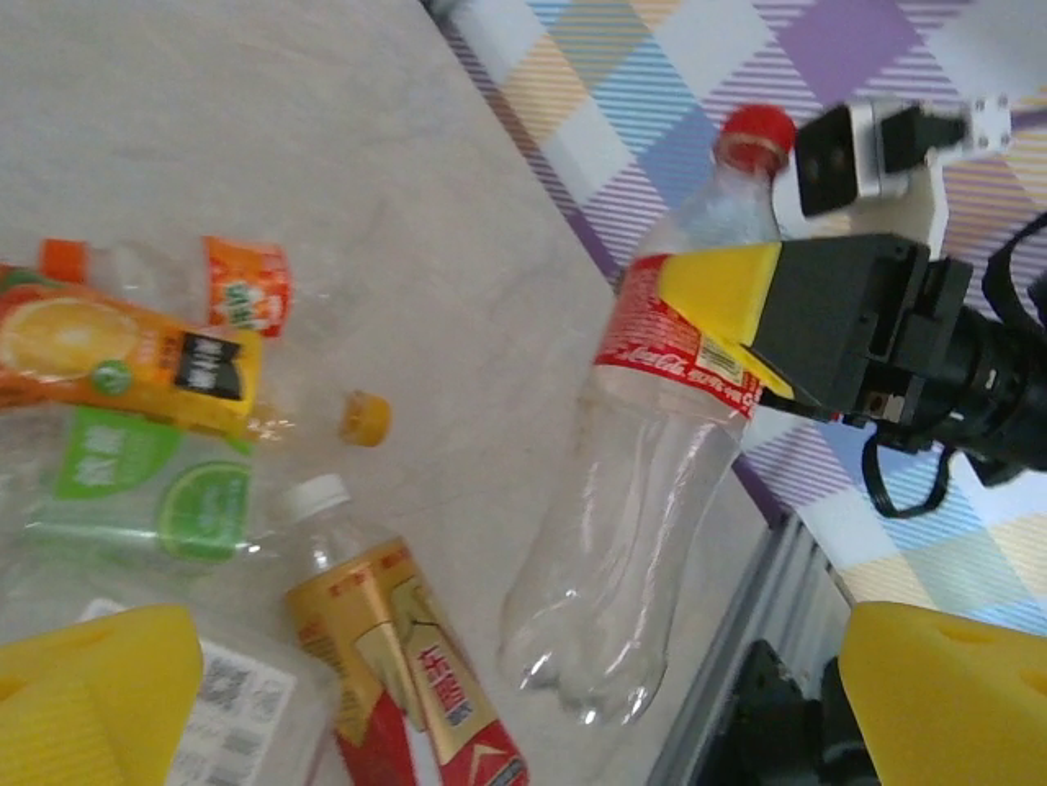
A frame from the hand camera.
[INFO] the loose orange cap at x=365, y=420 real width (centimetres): 2.6
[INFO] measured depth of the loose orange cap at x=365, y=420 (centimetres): 35.9
